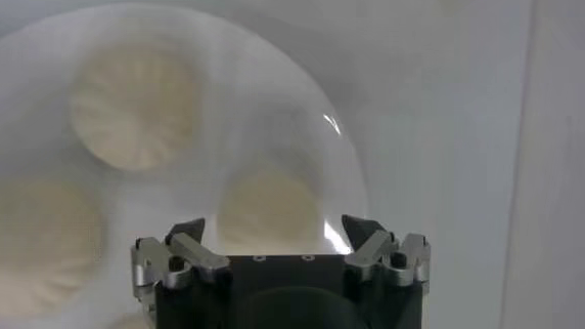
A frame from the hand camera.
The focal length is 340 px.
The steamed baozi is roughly 8.4 cm across.
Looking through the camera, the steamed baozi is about 22.9 cm away.
